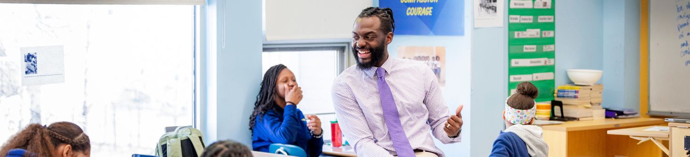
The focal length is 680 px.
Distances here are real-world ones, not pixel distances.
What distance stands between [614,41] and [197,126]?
13.1 feet

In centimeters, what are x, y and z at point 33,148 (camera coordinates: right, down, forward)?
(-124, 28, 270)

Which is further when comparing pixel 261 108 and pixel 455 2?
pixel 455 2

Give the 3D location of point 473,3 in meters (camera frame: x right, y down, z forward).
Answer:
(0.93, -0.54, 4.89)

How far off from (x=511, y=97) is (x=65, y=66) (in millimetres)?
2367

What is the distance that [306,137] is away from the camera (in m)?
4.23

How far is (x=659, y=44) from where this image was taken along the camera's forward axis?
6191 mm

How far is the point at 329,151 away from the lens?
185 inches

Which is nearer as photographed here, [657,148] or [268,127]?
[268,127]

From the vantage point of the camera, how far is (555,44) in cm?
585

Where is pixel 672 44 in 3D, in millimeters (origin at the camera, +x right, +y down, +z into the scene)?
(2960, -310, 6121)

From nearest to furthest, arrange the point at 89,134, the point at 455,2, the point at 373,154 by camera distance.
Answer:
the point at 373,154, the point at 89,134, the point at 455,2

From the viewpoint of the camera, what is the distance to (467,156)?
4.98 meters

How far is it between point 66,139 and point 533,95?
2374 mm

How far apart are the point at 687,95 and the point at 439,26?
2659mm

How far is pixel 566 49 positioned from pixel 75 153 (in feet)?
14.6

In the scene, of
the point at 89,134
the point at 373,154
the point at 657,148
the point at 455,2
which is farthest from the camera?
the point at 657,148

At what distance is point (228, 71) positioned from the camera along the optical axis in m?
4.10

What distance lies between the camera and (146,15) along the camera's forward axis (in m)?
3.94

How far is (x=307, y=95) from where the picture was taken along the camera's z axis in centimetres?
511

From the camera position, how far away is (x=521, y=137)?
3.23 meters

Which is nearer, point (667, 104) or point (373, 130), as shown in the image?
point (373, 130)

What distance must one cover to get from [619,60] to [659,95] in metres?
0.50
